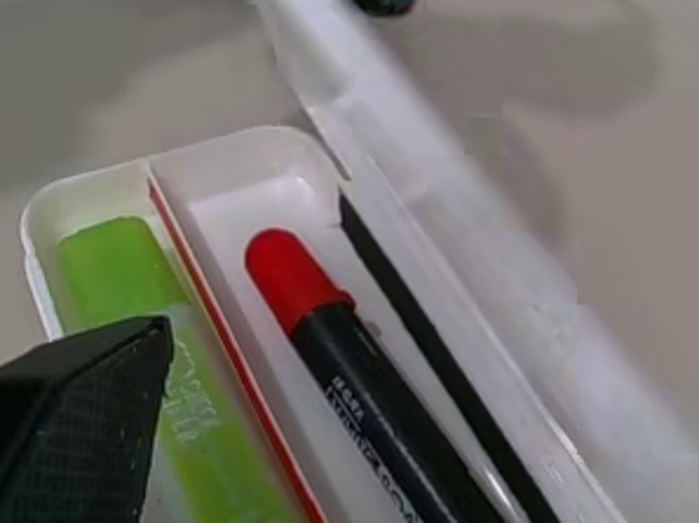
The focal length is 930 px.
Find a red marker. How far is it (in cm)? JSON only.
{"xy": [392, 470], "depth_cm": 21.1}
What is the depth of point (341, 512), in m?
0.22
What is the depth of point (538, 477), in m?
0.22
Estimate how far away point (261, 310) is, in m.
0.25
